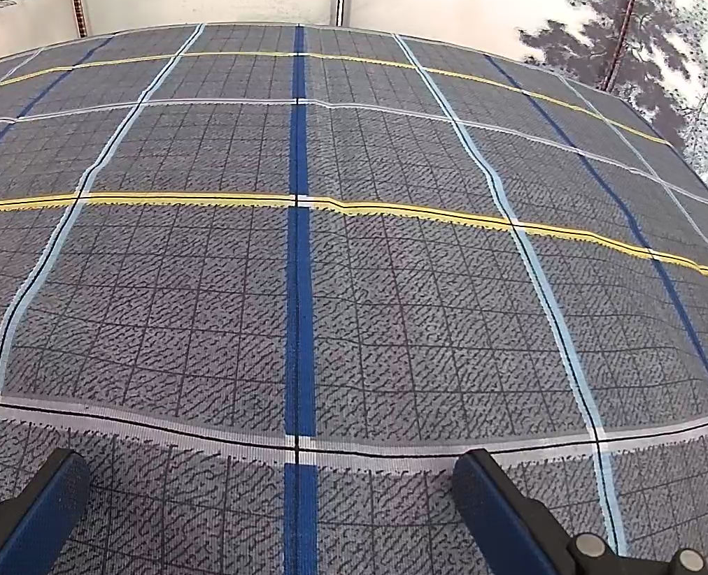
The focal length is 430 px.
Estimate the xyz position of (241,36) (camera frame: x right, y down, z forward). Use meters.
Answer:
(-0.098, -0.251, 0.363)

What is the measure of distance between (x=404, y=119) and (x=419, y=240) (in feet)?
0.393

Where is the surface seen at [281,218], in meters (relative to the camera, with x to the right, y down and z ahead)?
(-0.030, -0.029, 0.178)

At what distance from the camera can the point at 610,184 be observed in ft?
0.870

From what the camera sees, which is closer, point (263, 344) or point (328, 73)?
point (263, 344)

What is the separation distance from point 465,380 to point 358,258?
0.063 meters

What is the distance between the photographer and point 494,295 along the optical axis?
16.7 cm

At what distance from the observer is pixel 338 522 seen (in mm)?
101

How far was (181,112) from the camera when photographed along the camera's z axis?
238 mm

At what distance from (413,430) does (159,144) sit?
0.631ft

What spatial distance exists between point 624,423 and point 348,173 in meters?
0.166

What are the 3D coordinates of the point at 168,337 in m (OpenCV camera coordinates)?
(-0.060, 0.016, 0.131)

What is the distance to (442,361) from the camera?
14.1cm

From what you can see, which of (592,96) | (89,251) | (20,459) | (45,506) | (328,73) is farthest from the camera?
(592,96)

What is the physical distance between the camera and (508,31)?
0.628m

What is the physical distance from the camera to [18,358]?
0.114 m

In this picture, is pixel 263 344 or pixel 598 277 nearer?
pixel 263 344

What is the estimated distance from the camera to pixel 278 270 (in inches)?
6.20

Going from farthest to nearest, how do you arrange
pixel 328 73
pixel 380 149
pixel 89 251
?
1. pixel 328 73
2. pixel 380 149
3. pixel 89 251

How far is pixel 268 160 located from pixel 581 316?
0.164 m

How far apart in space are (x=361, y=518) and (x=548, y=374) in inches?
3.43

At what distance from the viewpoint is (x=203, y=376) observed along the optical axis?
0.123m

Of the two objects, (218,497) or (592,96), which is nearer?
(218,497)
